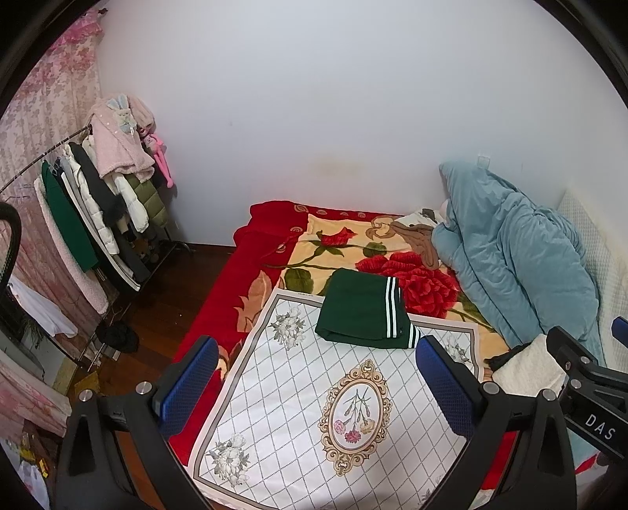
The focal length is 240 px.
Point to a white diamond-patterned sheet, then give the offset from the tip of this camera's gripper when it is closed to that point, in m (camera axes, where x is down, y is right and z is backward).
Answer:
(298, 408), offset (0.373, -0.052, -0.461)

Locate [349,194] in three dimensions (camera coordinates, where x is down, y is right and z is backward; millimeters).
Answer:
(-373, 174, -1220)

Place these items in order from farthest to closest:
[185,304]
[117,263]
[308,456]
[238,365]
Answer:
[185,304] > [117,263] > [238,365] > [308,456]

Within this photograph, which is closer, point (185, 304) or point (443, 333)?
point (443, 333)

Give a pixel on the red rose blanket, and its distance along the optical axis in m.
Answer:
(412, 274), 0.921 m

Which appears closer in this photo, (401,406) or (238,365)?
(401,406)

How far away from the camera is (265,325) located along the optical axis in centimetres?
80.1

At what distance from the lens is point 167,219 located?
1.256m

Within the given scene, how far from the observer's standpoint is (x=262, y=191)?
1300 millimetres

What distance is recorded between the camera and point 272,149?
3.667 feet

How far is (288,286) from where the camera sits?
3.008ft

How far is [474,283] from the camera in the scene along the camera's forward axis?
0.793 m

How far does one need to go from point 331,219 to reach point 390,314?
63.3 cm

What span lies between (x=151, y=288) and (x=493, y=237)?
6.856 feet

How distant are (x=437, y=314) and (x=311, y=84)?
110.6 centimetres

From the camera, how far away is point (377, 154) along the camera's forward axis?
3.419ft

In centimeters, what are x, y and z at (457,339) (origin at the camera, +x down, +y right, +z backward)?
(25.9, 49.6, -70.5)

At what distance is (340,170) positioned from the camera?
1.136m

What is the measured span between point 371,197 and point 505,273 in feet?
2.507
